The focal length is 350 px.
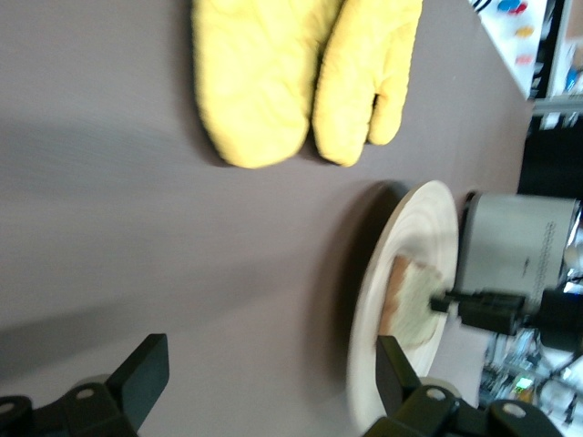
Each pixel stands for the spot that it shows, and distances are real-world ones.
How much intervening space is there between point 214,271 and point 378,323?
20.8cm

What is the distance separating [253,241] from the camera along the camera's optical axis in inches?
9.43

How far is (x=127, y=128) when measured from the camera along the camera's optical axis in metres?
0.16

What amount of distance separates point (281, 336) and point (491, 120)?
67.4 cm

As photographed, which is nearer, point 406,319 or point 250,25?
point 250,25

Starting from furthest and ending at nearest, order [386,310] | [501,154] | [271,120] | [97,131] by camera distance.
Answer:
1. [501,154]
2. [386,310]
3. [271,120]
4. [97,131]

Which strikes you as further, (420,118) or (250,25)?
(420,118)

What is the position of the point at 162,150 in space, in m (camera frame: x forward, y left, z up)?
(0.178, 0.067, 0.036)

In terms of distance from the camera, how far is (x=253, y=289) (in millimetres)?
247

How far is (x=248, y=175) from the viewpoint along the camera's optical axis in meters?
0.23

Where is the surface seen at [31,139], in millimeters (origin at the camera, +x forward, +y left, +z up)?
(135, 102, 32)

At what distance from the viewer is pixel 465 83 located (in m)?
0.55

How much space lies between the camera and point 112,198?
162 millimetres

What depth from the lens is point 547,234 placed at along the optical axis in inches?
22.24

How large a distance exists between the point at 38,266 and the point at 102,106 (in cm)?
7.2

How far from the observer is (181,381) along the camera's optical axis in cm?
21.0

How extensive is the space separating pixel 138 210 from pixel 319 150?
15.3cm

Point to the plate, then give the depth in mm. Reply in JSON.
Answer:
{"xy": [421, 224], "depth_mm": 410}
